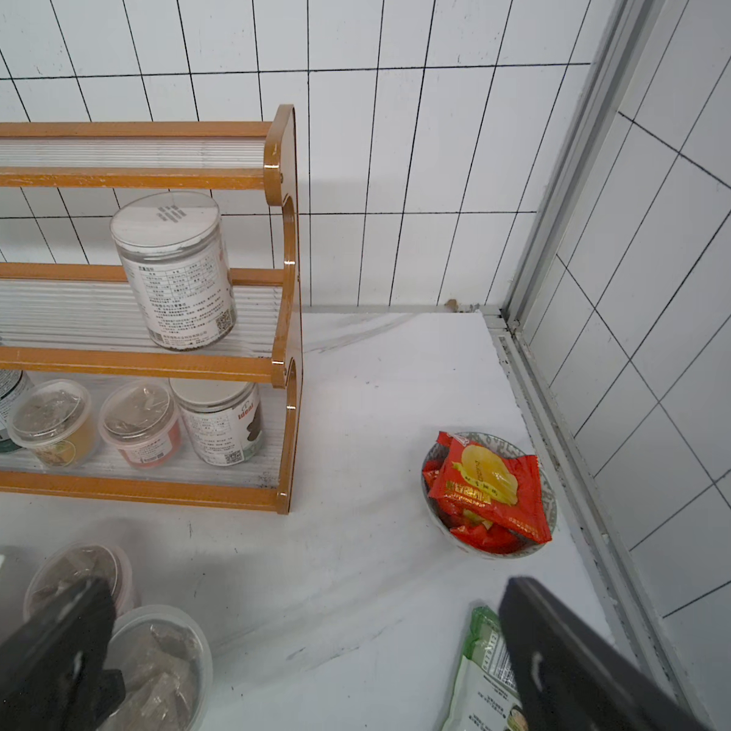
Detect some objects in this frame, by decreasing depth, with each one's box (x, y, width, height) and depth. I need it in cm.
1. clear plastic container: [8, 379, 91, 88], 41.6 cm
2. round metal bowl: [420, 432, 137, 127], 41.3 cm
3. clear plastic container: [99, 381, 83, 87], 41.2 cm
4. white labeled can: [170, 379, 94, 87], 39.3 cm
5. red snack packet: [429, 432, 122, 111], 37.3 cm
6. red snack packet: [450, 523, 73, 31], 36.5 cm
7. green snack packet: [442, 607, 86, 124], 31.4 cm
8. white labeled can: [110, 191, 126, 159], 29.3 cm

